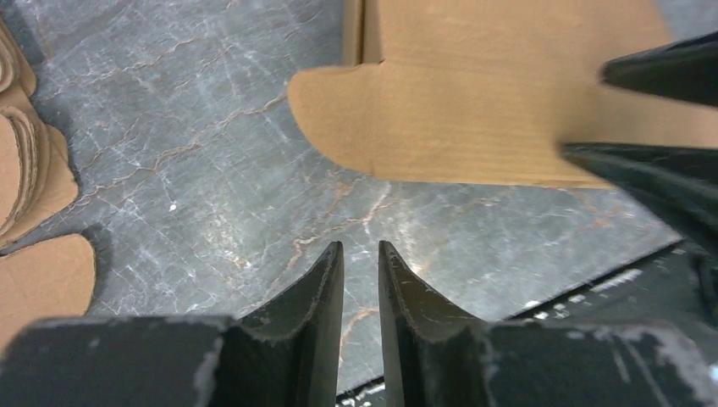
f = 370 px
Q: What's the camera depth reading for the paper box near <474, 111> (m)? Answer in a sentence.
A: The paper box near <474, 111> lies at roughly 0.162 m from the camera.
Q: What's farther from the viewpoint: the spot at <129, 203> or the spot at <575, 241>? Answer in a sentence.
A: Of the two, the spot at <129, 203> and the spot at <575, 241>, the farther is the spot at <575, 241>.
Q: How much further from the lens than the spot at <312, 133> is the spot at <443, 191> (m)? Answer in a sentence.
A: The range offset of the spot at <443, 191> beyond the spot at <312, 133> is 0.109 m.
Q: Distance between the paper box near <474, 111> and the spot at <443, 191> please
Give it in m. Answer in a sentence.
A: The direct distance between the paper box near <474, 111> and the spot at <443, 191> works out to 0.103 m.
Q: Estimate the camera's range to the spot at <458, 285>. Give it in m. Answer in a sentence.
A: Looking through the camera, the spot at <458, 285> is about 0.268 m away.
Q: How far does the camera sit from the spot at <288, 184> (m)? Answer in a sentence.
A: The camera sees the spot at <288, 184> at a depth of 0.239 m.
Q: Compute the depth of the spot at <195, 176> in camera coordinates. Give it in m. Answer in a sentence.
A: The distance from the camera to the spot at <195, 176> is 0.227 m.
